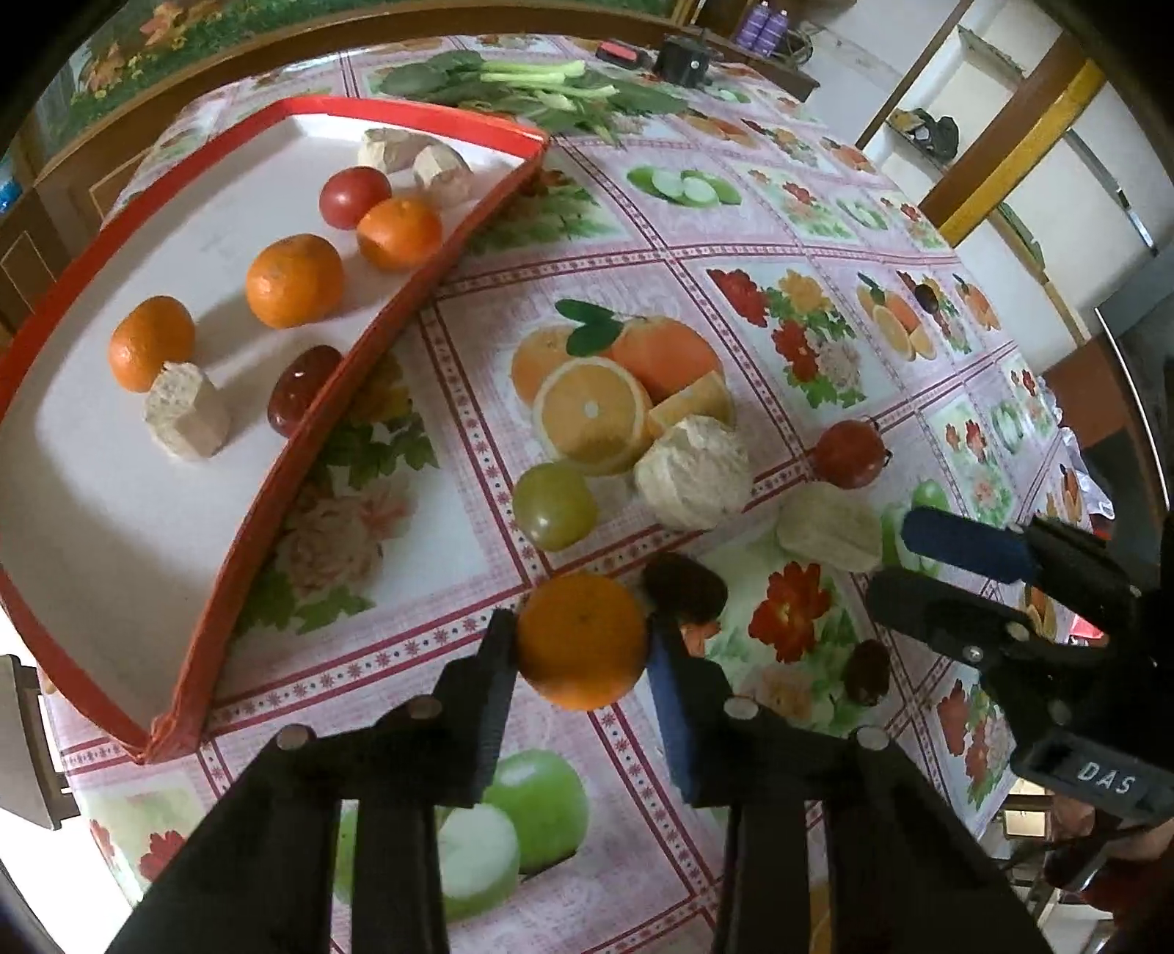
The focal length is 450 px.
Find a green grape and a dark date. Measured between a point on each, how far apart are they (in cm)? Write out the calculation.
Green grape: pixel (555, 505), depth ≈ 12.3 cm
Dark date: pixel (301, 378), depth ≈ 10.9 cm
Offset across the image ≈ 8.3 cm
Depth offset = 12.3 − 10.9 = 1.4 cm
Distance = √(offset across the image² + depth offset²) = √(8.3² + 1.4²) = 8.4 cm
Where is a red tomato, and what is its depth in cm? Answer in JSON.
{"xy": [354, 195], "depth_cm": 13.2}
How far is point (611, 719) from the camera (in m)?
0.124
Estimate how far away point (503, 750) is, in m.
0.114
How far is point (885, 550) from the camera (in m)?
0.171
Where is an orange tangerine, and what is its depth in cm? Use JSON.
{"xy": [582, 641], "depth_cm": 10.2}
